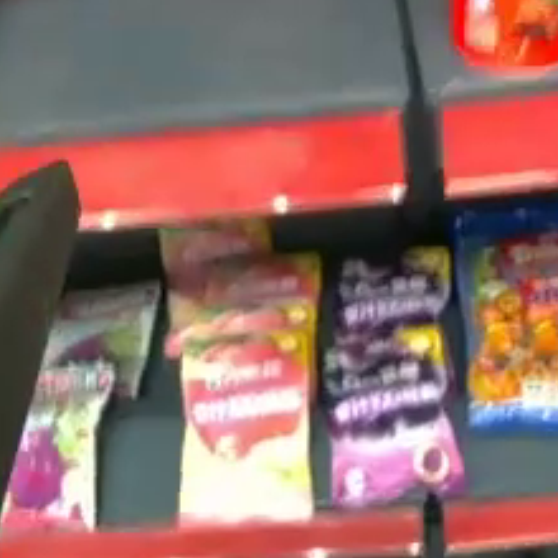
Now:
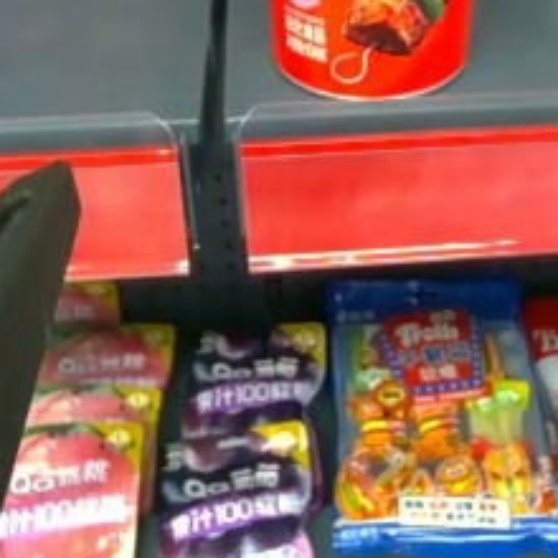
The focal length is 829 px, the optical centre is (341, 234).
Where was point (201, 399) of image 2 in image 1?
[348, 313]
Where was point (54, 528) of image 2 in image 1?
[244, 414]
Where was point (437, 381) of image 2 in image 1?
[548, 290]
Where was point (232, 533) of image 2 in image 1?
[385, 416]
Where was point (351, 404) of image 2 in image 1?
[475, 311]
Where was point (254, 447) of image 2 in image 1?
[397, 349]
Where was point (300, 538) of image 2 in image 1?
[441, 419]
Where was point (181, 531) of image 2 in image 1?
[344, 415]
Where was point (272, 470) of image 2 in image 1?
[413, 367]
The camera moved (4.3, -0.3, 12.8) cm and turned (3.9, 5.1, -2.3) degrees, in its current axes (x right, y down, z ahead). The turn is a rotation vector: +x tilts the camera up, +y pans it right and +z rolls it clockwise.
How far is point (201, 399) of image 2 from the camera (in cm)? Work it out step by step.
Same point in image 1: (348, 313)
Lens distortion: small
Corrected for the turn = (348, 313) rotated by (-3.9, -5.1, 2.3) degrees = (269, 370)
Shift in x = 269 − 201 = 68 px
Pixels from centre = 269 − 341 = -72 px
Depth = (focal length × move right − pixels from centre × move ahead) / shift = (829 × 4.3 − (-72) × 12.8) / 68 = (3564.7 − (-921.6)) / 68 = 4486.3 / 68 = 66.0 cm
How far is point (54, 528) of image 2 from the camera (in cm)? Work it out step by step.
Same point in image 1: (244, 414)
Lens distortion: small
Corrected for the turn = (244, 414) rotated by (-3.9, -5.1, 2.3) degrees = (157, 472)
Shift in x = 157 − 54 = 103 px
Pixels from centre = 157 − 341 = -184 px
Depth = (focal length × move right − pixels from centre × move ahead) / shift = (829 × 4.3 − (-184) × 12.8) / 103 = (3564.7 − (-2355.2)) / 103 = 5919.9 / 103 = 57.5 cm
